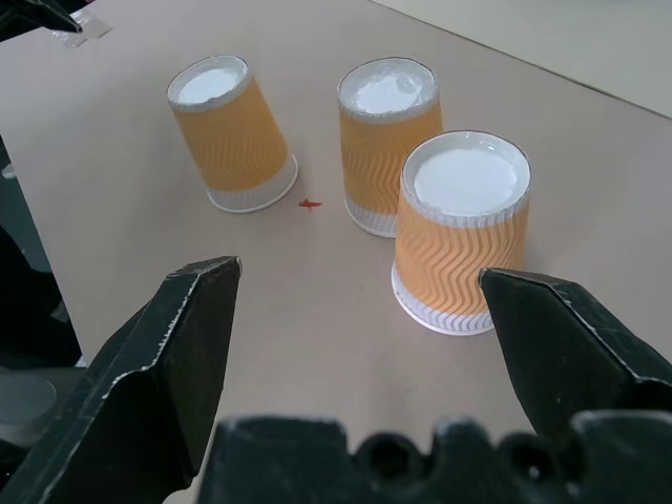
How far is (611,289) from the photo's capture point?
0.222 m

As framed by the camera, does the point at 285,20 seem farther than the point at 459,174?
Yes

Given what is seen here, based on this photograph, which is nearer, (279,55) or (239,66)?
(239,66)

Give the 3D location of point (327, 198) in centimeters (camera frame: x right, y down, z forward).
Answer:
(-0.3, -3.7, 30.0)

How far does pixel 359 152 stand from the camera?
0.757ft

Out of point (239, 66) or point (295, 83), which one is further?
point (295, 83)

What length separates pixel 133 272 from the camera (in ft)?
0.951

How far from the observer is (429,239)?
185mm

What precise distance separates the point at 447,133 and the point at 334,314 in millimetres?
118

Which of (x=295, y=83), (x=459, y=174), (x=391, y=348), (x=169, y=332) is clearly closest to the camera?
(x=169, y=332)

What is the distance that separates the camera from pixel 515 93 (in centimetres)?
33.5

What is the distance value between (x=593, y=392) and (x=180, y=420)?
0.211 feet

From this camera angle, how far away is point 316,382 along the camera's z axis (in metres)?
0.222

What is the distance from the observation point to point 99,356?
6.0cm

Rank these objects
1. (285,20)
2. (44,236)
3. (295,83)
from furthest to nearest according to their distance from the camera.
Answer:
1. (285,20)
2. (295,83)
3. (44,236)

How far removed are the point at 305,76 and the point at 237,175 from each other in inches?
6.95

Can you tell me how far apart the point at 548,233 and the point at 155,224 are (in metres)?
0.273

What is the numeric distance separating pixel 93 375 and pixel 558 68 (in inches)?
15.80

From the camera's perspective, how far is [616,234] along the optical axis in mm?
241

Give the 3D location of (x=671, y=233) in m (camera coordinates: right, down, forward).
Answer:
(0.195, -0.010, 0.235)

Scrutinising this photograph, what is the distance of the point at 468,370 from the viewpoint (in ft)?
0.696

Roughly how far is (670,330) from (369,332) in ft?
0.497

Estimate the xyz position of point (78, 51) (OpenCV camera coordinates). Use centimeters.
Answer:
(-33.6, -26.4, 54.5)
